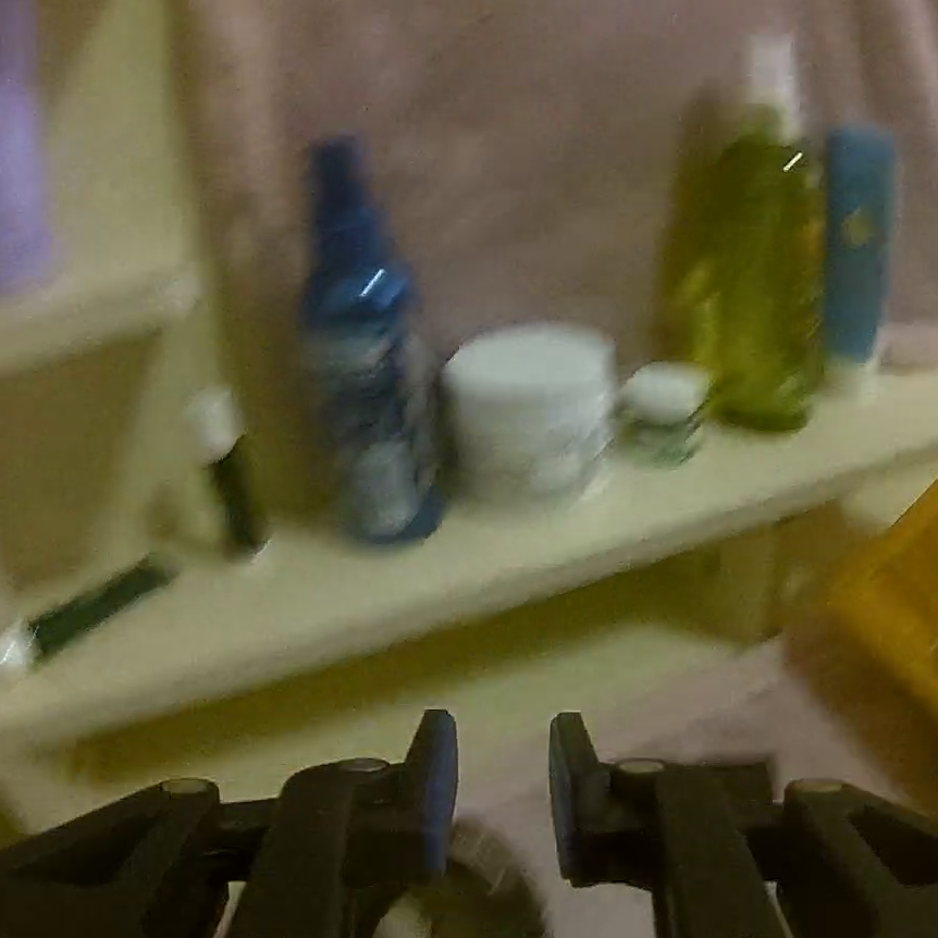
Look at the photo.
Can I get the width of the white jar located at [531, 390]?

6.2 centimetres.

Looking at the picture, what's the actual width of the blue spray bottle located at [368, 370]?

3.7 centimetres.

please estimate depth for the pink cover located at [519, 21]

26.2 centimetres.

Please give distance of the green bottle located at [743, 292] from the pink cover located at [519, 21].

14.7 centimetres.

